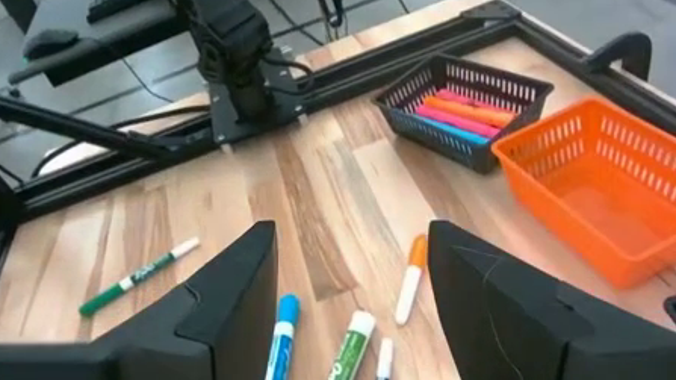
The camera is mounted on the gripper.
1. Numbering them 1 and 2 from the right in this photo, which gets number 1, the light green marker at (174,255) or the orange-capped marker at (406,291)?
the orange-capped marker
2. Knock the orange-capped marker at (406,291) into the light green marker at (174,255): which way does the light green marker at (174,255) go on camera, left or right?
left
